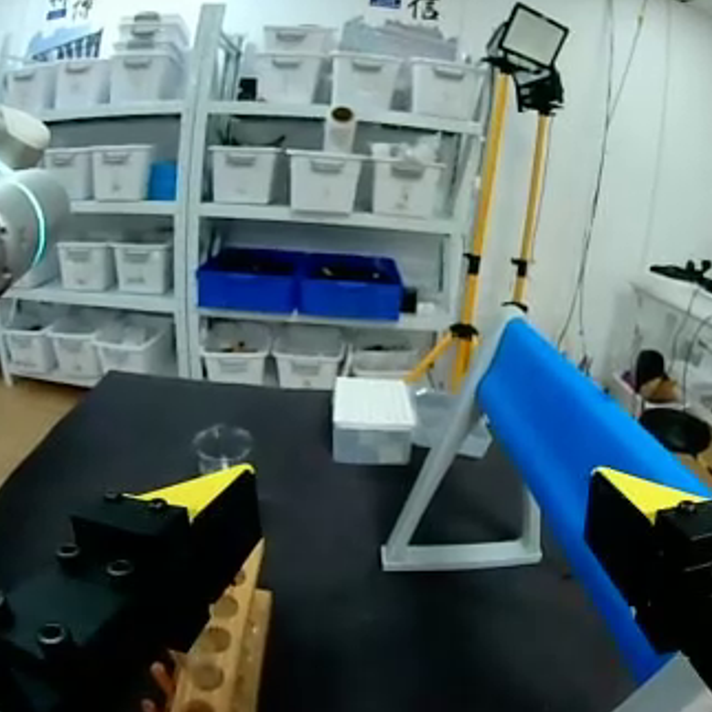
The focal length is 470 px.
Q1. I'm curious how wide the white box is.
(A) 62 mm
(B) 105 mm
A1. B

Q2. Which object, the white box or the black tabletop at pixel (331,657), has more distance to the camera?
(A) the black tabletop
(B) the white box
A2. B

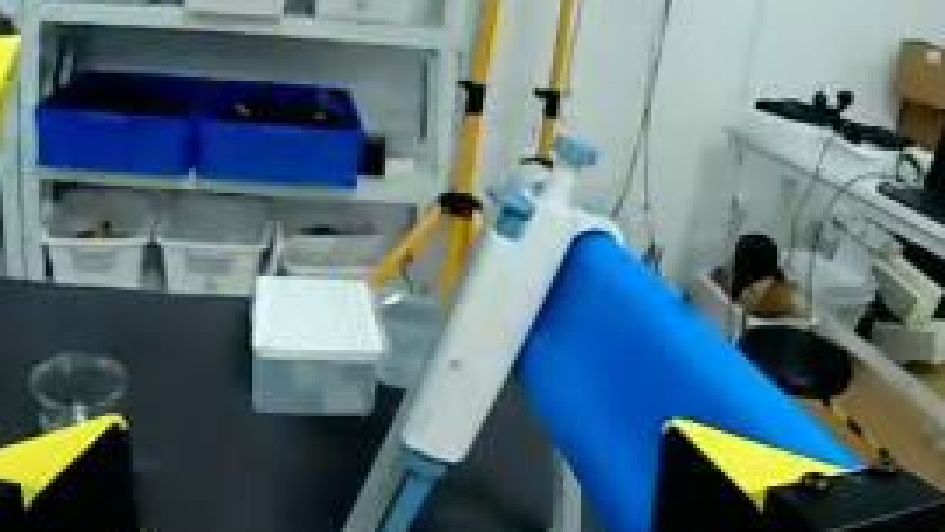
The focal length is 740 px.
Q3. Which object, the white box or the white pipette, has more distance to the camera?
(A) the white pipette
(B) the white box
A3. B

